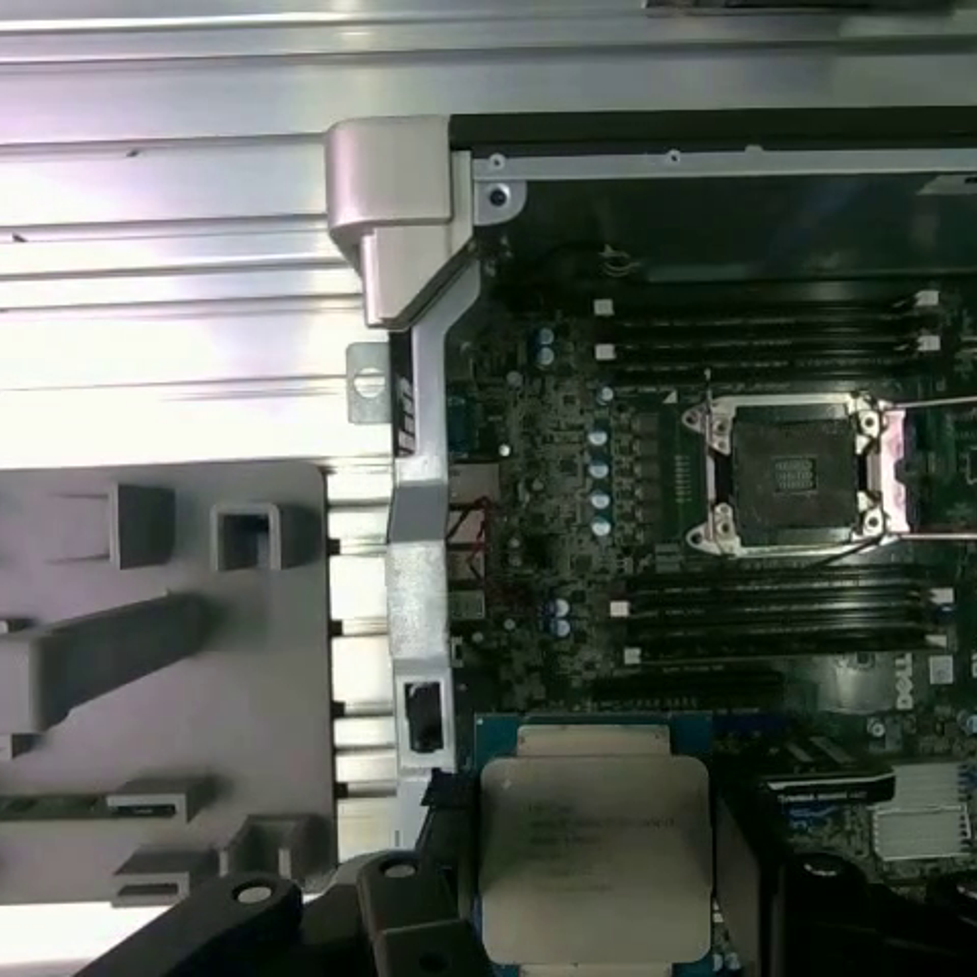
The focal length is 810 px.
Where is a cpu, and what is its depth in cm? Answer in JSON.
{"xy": [591, 851], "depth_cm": 14.4}
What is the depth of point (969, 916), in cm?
9.7
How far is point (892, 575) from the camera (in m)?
0.38
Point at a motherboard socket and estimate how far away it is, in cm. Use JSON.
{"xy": [792, 469], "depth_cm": 37.6}
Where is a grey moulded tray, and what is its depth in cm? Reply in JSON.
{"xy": [104, 674], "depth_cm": 29.5}
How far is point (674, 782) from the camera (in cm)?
14.5
